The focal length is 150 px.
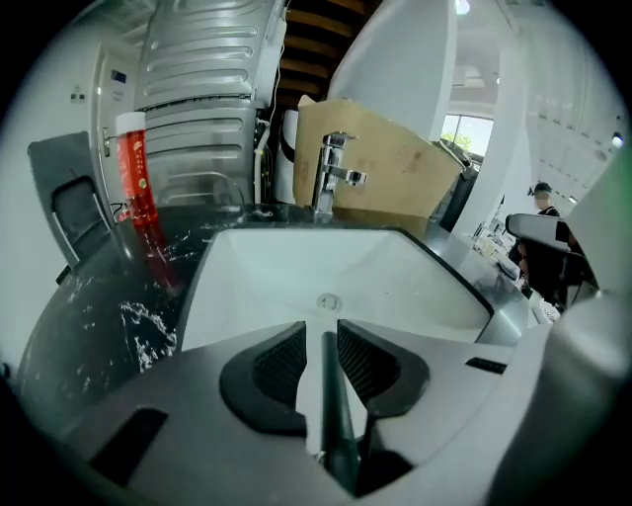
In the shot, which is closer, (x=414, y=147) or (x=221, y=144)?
(x=414, y=147)

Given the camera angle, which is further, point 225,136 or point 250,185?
point 250,185

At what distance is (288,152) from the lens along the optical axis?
3.368 feet

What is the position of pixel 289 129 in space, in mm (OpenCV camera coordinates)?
(-220, -940, 956)

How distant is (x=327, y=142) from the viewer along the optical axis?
0.874 ft

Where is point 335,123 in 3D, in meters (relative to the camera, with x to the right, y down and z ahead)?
(0.042, -0.318, 0.301)

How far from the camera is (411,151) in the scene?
340mm

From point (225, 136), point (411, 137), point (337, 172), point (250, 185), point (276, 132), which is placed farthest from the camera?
point (276, 132)

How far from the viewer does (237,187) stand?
520 millimetres

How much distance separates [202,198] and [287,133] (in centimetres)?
88.8

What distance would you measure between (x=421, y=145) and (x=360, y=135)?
203 millimetres

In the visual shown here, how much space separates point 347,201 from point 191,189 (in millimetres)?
589

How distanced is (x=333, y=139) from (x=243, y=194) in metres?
0.442

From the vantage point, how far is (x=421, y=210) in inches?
19.83

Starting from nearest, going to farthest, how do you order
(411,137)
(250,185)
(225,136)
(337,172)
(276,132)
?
(337,172)
(411,137)
(225,136)
(250,185)
(276,132)

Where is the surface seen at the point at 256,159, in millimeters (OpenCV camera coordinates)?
(-231, -342, 481)

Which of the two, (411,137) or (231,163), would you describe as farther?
(231,163)

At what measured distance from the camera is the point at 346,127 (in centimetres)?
29.1

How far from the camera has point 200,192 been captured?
18.72 inches

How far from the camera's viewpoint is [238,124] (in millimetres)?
380

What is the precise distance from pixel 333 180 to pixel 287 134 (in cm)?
104.0

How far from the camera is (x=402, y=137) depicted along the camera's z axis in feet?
1.018

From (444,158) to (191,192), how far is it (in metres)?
0.938
